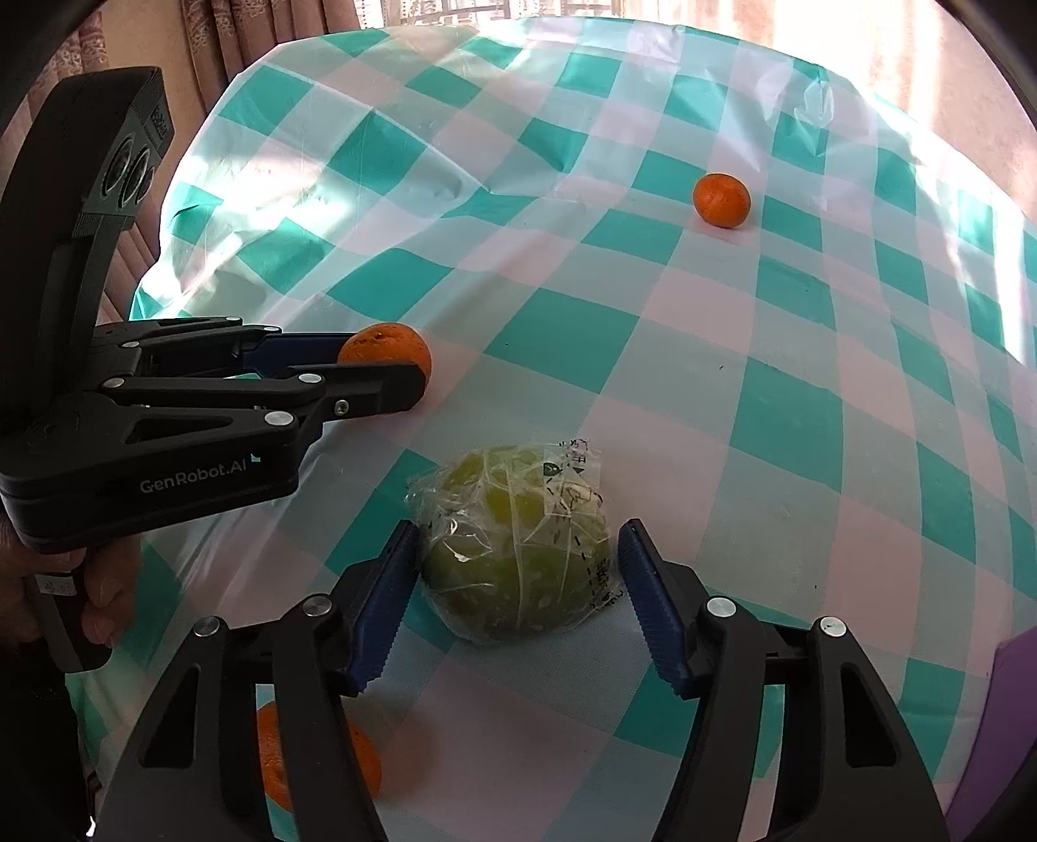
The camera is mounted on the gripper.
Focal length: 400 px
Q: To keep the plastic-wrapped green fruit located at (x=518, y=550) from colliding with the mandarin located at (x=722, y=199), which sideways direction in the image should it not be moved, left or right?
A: right
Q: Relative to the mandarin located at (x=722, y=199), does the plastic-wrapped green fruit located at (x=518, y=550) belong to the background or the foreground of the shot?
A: the foreground
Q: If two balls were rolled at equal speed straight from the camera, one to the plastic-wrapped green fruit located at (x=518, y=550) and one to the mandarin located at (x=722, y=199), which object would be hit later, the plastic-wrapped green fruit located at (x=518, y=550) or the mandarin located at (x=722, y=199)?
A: the mandarin
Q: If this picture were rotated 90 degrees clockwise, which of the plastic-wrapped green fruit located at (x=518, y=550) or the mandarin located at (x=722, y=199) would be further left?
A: the plastic-wrapped green fruit
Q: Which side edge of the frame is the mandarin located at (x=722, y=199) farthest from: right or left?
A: left
